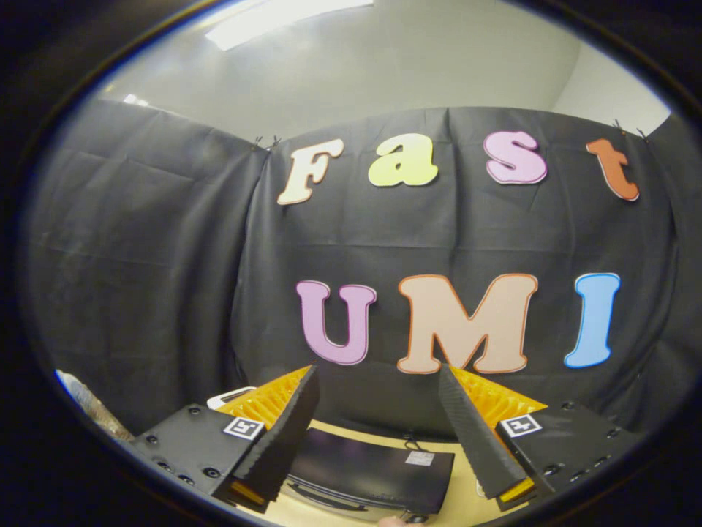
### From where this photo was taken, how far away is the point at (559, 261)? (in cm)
43.5 cm

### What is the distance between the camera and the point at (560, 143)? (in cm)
45.0 cm

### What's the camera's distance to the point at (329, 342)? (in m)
0.712 m

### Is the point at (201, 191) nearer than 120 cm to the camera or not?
yes

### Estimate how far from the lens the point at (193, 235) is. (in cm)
77.7 cm

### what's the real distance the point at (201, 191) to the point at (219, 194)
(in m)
0.090 m

